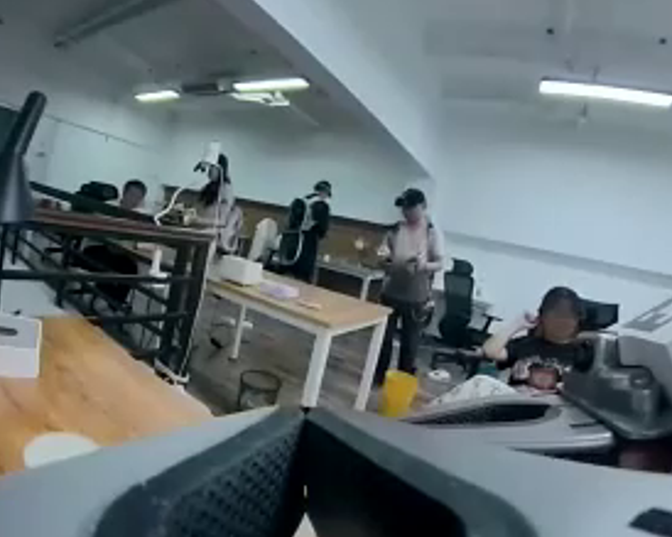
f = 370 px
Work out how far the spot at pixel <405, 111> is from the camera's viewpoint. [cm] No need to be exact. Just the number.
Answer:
340
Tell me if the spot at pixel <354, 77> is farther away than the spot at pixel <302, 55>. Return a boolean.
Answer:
True
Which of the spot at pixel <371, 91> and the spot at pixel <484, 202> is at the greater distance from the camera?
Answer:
spot at pixel <484, 202>
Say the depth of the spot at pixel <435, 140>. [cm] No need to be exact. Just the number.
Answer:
442
